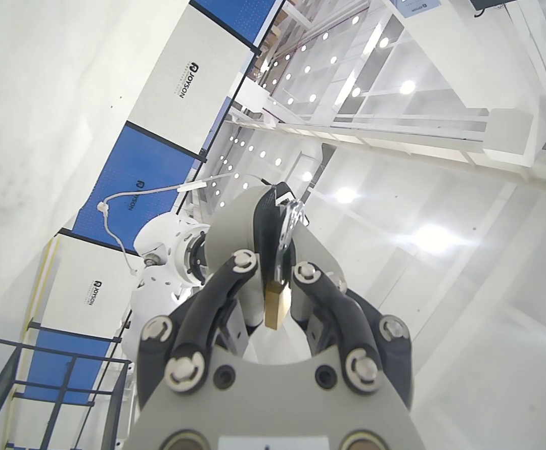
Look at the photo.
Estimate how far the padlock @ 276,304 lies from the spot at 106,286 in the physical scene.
4.26 metres
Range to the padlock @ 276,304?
0.12 metres
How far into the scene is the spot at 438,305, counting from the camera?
4.29 metres
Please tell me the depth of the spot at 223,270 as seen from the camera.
0.09 metres
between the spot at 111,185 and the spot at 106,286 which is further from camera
the spot at 106,286
